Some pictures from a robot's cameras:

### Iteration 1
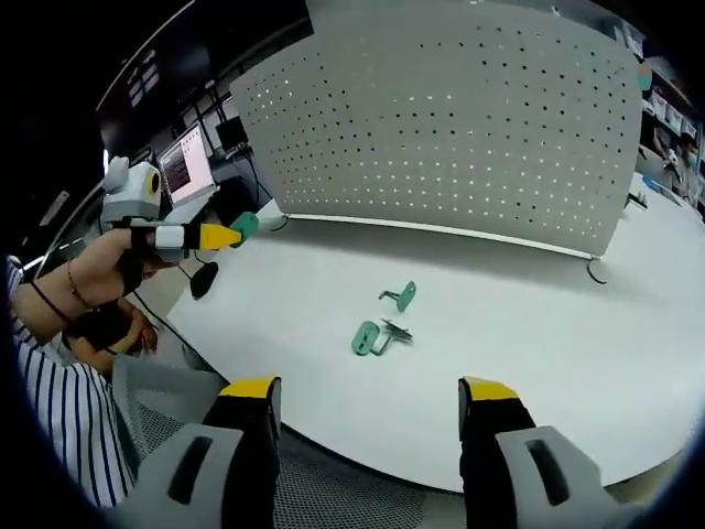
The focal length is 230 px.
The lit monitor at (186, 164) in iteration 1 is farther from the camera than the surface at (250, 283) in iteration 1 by 6 inches.
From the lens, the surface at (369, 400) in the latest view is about 9 inches away.

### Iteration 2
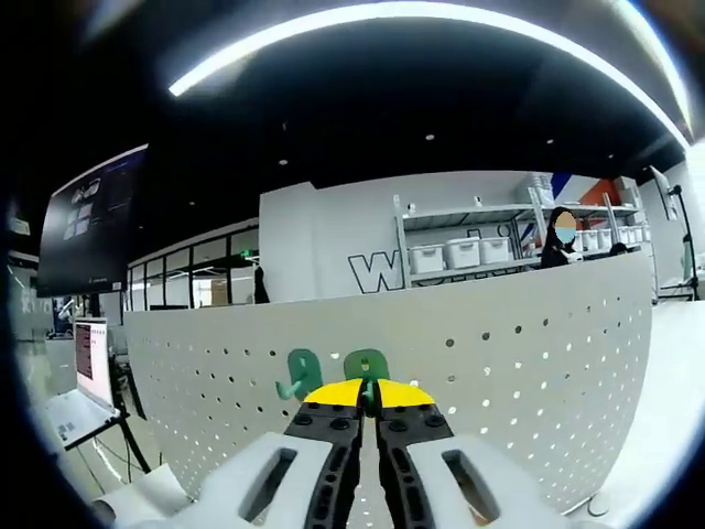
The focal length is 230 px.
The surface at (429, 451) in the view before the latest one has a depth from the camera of 7 inches.
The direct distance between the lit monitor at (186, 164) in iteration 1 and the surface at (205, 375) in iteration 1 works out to 28 inches.

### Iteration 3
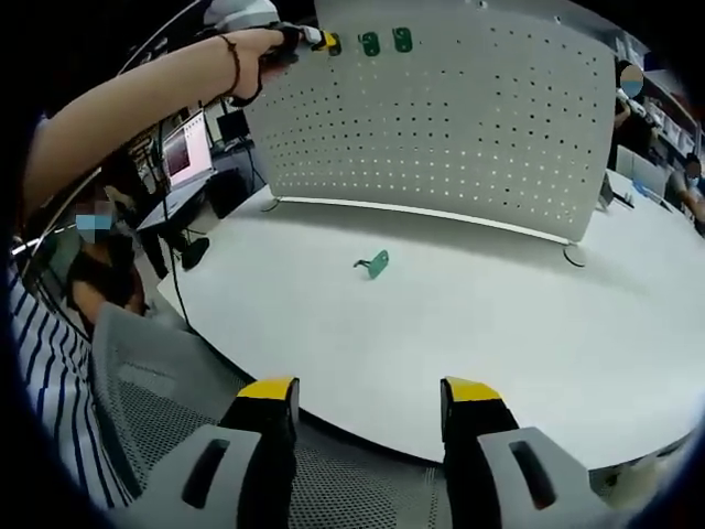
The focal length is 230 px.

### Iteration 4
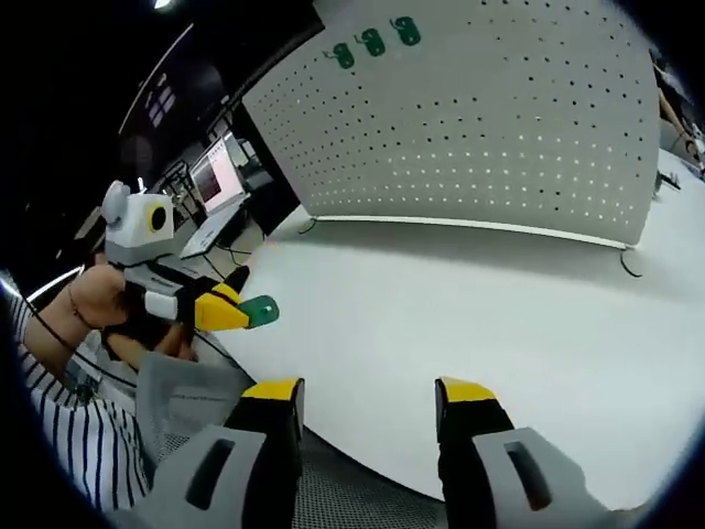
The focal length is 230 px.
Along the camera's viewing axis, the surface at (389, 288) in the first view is 13 inches out.
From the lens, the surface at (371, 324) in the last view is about 12 inches away.
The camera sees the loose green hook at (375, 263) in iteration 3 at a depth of 12 inches.
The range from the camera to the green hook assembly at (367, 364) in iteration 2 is 6 inches.
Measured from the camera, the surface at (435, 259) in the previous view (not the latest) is 13 inches away.
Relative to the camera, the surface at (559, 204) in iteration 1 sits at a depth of 10 inches.
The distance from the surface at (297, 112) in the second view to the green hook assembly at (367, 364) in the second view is 93 inches.
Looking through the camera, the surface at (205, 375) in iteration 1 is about 11 inches away.
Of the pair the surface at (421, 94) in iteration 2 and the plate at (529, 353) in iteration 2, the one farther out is the surface at (421, 94) in iteration 2.
